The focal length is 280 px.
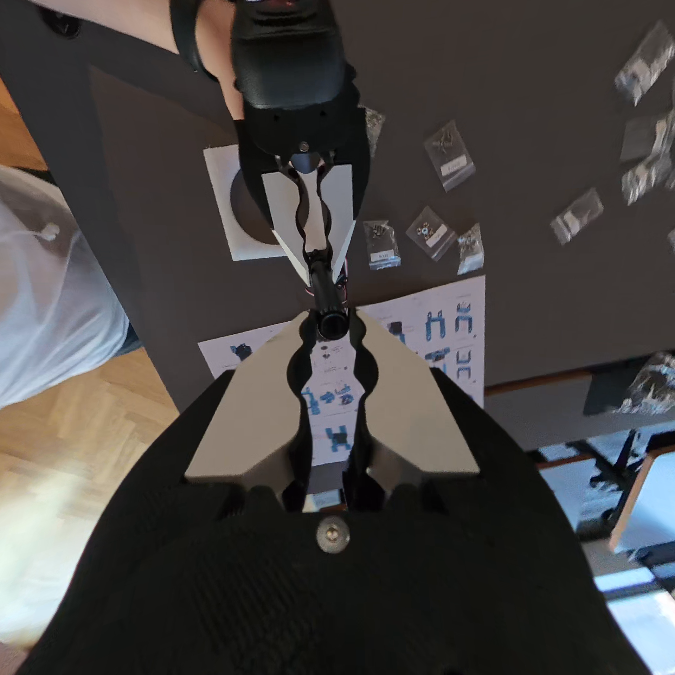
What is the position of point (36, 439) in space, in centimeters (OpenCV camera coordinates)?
(-179.2, 60.5, 168.3)

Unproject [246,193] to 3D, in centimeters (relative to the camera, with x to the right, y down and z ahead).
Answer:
(-10.5, -16.6, 32.6)

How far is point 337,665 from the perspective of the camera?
0.037 metres

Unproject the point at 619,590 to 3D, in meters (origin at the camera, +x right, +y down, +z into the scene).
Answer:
(2.469, 2.211, 2.475)

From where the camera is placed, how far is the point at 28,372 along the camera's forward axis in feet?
1.142

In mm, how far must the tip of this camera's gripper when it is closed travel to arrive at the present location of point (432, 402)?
83

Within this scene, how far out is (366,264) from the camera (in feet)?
1.230

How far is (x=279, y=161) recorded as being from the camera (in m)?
0.206

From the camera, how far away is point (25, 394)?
390 mm

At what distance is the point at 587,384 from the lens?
0.499m

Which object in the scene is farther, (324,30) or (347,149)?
(347,149)

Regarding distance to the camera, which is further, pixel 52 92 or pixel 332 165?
pixel 52 92

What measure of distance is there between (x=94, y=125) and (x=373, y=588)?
43.6 cm

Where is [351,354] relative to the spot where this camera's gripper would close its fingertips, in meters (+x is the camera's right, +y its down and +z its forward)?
(0.023, 0.038, 0.273)

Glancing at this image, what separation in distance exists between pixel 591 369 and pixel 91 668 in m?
0.661

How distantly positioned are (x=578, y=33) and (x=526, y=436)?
1.882ft

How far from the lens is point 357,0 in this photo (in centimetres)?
26.9

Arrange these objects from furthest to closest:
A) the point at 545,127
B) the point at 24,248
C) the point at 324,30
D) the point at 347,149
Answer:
the point at 545,127
the point at 24,248
the point at 347,149
the point at 324,30

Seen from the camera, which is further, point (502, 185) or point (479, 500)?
point (502, 185)

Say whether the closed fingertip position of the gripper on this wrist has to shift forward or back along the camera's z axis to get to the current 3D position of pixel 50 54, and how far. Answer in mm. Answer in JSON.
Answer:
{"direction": "forward", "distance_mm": 111}

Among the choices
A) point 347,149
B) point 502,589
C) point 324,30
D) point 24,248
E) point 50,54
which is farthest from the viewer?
point 24,248

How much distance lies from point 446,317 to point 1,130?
175.5 cm

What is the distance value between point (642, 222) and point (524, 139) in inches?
8.56

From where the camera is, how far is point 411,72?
0.295 meters

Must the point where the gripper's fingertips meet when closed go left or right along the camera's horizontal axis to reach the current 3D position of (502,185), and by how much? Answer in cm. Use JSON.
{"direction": "right", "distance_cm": 20.5}

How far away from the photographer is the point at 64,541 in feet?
6.801

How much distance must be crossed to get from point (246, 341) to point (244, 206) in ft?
0.578
